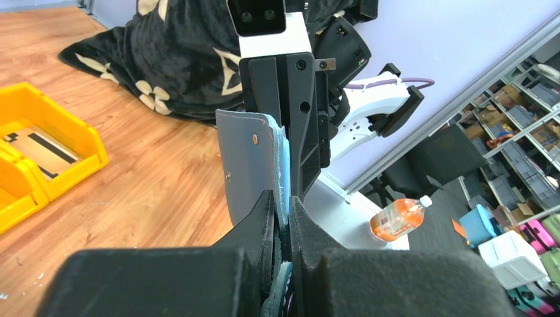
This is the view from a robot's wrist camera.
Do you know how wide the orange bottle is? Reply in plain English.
10.3 cm, roughly.

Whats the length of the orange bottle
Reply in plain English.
Around 20.7 cm, longest side.

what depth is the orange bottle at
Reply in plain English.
Estimated at 87.3 cm.

